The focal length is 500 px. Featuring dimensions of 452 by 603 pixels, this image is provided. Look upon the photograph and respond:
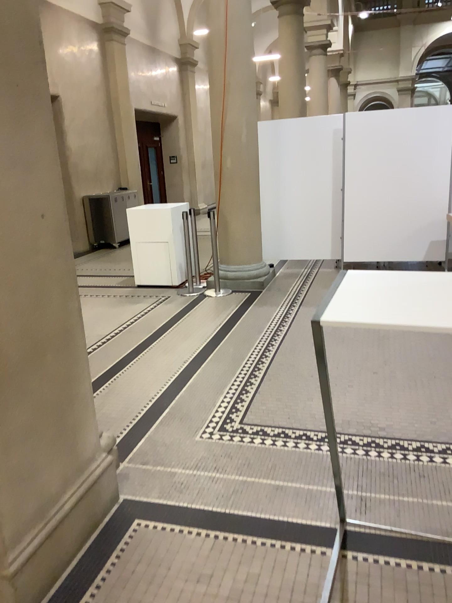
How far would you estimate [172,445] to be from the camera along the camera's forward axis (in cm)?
279

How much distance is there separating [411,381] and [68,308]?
7.82 feet

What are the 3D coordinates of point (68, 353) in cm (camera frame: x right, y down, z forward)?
(-63, 23, 200)

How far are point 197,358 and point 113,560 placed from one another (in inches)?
80.9

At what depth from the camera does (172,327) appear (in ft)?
15.5

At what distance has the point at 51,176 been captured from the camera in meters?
1.89

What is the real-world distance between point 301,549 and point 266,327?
2649 mm

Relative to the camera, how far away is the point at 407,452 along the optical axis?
8.44 ft

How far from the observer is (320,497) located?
2.28 metres

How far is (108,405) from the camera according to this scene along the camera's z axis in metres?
3.25

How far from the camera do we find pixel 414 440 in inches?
106

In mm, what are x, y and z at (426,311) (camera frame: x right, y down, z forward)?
(551, 44, 1374)

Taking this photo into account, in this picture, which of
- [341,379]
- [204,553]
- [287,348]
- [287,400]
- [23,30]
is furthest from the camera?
[287,348]

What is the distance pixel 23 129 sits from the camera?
1.73m

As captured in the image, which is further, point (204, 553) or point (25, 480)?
point (204, 553)

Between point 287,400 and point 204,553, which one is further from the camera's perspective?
point 287,400

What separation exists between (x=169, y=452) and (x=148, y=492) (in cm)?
35

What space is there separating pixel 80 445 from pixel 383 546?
4.24 ft

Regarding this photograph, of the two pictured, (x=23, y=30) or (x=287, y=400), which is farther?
(x=287, y=400)

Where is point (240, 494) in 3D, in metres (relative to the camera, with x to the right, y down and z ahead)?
(0.07, 0.93, 2.34)

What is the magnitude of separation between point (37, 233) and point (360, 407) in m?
2.15

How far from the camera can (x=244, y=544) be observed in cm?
203

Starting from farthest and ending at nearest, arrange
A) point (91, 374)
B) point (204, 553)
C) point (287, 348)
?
point (287, 348) → point (91, 374) → point (204, 553)
